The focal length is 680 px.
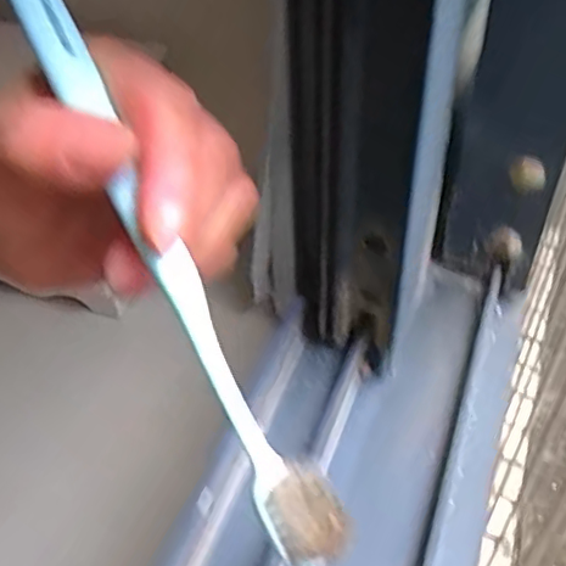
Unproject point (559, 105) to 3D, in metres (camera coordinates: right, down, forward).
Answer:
(0.142, -0.091, 0.346)

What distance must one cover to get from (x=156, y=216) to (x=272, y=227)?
8.8 centimetres

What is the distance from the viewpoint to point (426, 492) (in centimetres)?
23.1

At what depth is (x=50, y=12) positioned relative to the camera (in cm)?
18.5

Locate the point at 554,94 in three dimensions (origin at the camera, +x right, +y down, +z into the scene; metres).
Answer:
(0.137, -0.095, 0.339)

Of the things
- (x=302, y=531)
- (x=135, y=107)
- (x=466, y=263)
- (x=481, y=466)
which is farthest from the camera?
(x=466, y=263)

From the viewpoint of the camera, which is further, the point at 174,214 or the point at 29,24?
the point at 29,24

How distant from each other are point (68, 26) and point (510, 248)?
0.603 ft

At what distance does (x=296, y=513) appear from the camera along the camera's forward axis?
0.147 m

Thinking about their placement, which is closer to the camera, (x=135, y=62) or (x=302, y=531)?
(x=302, y=531)

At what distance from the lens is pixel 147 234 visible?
16.4 cm

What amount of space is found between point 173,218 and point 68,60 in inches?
2.27

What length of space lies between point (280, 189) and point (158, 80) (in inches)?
2.77

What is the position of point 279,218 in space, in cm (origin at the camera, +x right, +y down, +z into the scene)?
(-0.1, -2.3, 24.2)

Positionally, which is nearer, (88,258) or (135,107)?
(135,107)

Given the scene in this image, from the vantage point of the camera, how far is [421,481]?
23.3 cm

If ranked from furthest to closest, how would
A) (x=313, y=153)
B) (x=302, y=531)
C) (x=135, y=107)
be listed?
(x=313, y=153) > (x=135, y=107) > (x=302, y=531)

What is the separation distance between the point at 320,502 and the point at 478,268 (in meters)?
0.167

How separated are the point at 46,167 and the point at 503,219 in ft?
0.577

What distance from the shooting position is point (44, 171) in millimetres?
166

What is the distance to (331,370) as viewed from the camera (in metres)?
0.252

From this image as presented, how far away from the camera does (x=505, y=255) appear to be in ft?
0.910

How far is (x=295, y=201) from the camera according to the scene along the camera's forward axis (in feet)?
0.764
